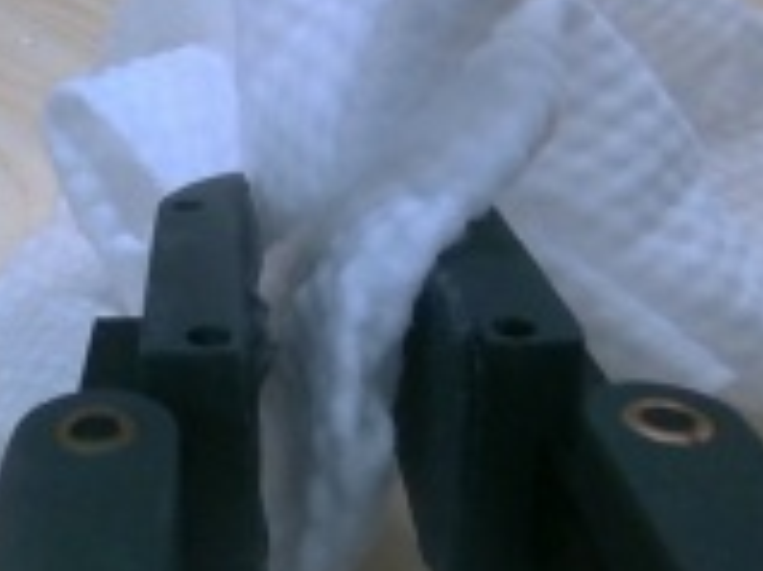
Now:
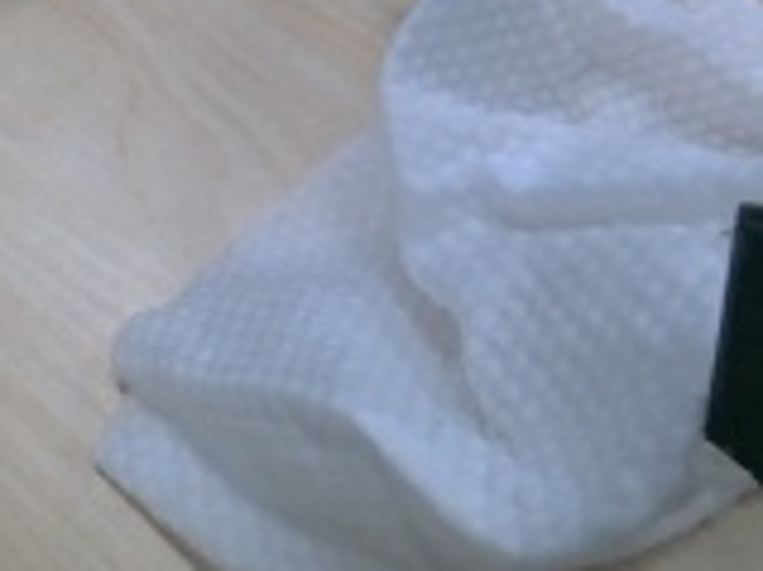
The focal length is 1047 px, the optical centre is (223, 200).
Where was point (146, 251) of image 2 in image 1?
out of view
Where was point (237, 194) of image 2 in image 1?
out of view
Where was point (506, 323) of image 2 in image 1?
hidden
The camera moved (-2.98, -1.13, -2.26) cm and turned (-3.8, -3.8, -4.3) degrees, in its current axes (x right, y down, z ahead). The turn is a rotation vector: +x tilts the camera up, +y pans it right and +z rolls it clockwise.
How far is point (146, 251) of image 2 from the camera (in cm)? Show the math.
In image 1: out of view, so can't triangulate
Depth ~ 17.8 cm
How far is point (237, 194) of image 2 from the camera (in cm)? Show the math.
In image 1: out of view, so can't triangulate
Depth ~ 18.3 cm
